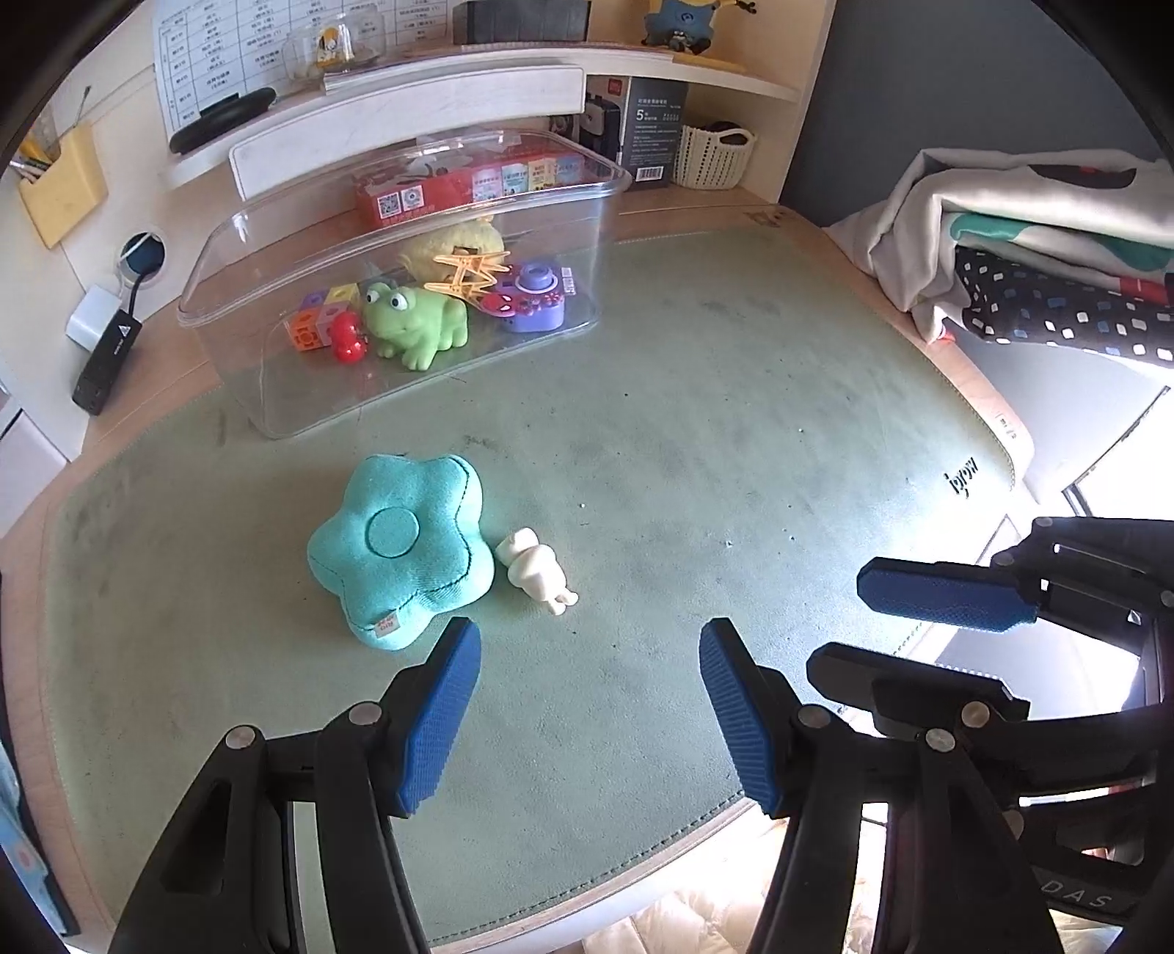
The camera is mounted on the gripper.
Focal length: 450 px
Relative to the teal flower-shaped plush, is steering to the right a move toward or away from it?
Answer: away from
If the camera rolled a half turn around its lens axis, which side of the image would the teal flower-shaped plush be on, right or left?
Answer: right
